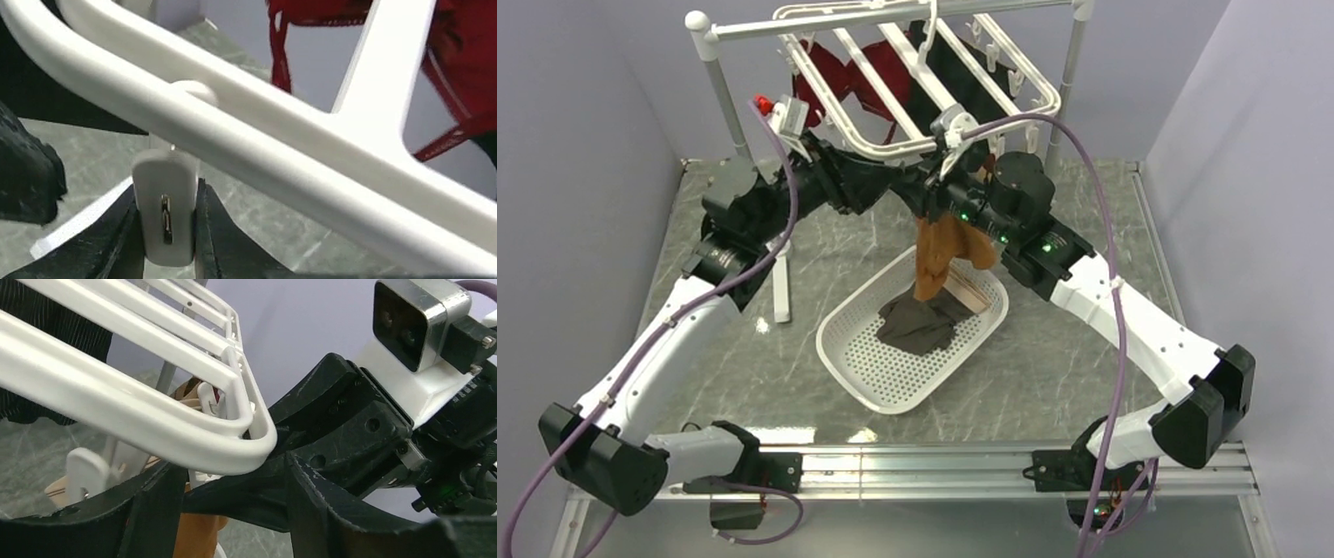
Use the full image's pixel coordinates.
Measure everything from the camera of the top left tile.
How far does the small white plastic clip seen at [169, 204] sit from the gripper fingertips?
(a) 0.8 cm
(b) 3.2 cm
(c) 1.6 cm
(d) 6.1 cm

b

